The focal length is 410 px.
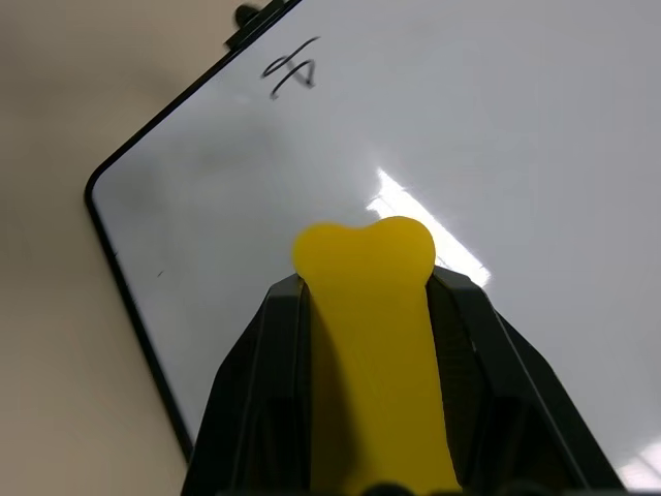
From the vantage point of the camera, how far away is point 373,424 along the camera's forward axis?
8.3 centimetres

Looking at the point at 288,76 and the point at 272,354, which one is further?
the point at 288,76

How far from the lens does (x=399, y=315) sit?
0.087 m

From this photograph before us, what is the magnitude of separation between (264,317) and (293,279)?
1.6 centimetres

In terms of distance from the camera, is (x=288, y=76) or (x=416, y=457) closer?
(x=416, y=457)

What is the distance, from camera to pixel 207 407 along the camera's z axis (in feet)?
0.205

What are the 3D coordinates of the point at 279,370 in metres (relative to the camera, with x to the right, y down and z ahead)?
(-0.007, 0.020, 0.066)

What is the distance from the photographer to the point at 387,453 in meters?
0.081

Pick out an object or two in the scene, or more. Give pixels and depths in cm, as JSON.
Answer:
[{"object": "eraser", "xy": [367, 300], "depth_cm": 8.8}, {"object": "scribble", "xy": [293, 68], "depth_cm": 17.2}]

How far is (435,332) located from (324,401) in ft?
0.089

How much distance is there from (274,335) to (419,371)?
32 millimetres

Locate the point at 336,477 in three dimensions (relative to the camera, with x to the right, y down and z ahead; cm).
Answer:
(0.2, 4.6, 8.0)

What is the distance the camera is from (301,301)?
0.274ft

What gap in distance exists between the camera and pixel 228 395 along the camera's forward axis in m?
0.064

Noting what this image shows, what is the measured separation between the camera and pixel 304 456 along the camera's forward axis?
0.066 meters

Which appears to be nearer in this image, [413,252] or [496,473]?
[496,473]

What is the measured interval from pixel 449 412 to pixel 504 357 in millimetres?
18

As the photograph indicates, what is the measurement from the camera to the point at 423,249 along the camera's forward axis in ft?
0.303
